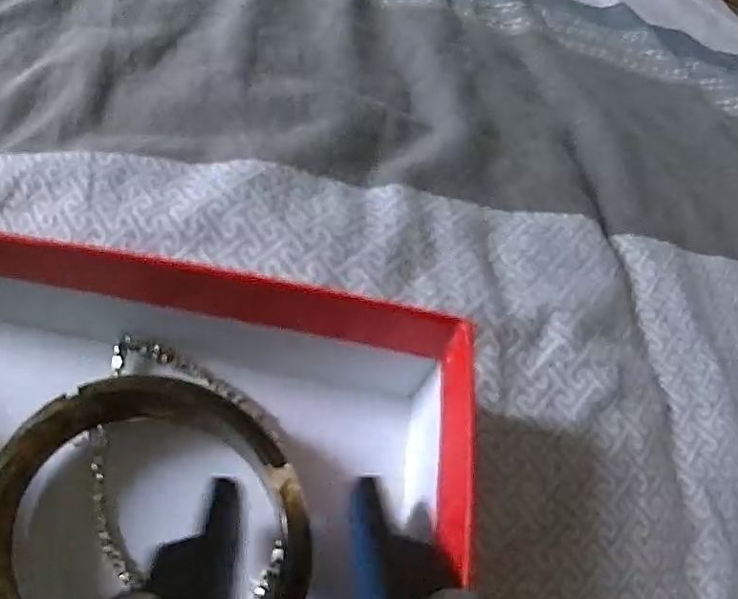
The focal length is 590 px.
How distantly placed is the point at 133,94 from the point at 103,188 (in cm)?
5.5

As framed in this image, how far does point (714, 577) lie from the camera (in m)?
0.14

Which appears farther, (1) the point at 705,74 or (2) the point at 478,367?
(1) the point at 705,74

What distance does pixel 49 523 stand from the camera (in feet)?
0.37

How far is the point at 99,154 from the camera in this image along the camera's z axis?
178 mm

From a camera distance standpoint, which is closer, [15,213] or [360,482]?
[360,482]

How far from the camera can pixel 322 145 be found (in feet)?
0.65

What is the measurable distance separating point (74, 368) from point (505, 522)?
0.382 feet

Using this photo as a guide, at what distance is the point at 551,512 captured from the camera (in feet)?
0.46

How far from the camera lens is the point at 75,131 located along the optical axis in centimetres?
18.5

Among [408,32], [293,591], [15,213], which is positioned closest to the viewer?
[293,591]

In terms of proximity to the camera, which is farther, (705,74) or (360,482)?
(705,74)

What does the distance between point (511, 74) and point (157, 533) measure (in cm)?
24.8

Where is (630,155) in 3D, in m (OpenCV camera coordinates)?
(0.122, -0.067, 0.247)

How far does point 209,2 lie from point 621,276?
0.733ft

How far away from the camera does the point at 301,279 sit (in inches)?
6.35

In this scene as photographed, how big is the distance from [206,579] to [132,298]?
70 mm

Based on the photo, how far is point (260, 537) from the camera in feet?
0.41

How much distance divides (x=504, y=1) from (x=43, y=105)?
0.898 feet

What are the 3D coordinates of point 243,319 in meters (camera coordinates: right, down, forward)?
(-0.028, 0.004, 0.130)

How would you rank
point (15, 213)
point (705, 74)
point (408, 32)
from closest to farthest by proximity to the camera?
point (15, 213)
point (408, 32)
point (705, 74)

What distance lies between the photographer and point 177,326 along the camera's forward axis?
5.27 inches

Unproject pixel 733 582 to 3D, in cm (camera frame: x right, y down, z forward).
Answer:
(11.4, 8.1, 13.7)
